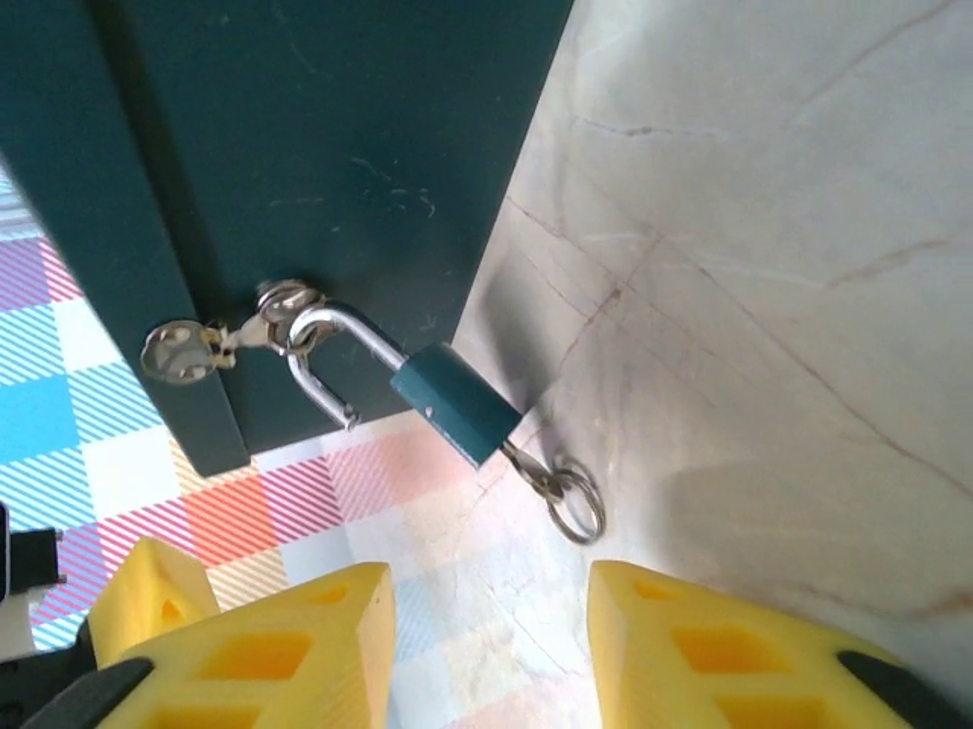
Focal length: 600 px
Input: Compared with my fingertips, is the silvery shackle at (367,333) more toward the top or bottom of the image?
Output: Top
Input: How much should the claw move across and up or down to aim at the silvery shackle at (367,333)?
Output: Left 2.4 centimetres, up 2.6 centimetres
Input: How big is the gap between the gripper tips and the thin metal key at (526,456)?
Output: 4.5 centimetres
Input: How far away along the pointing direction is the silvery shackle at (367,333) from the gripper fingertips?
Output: 4.2 centimetres
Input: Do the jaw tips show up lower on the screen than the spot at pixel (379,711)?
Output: No
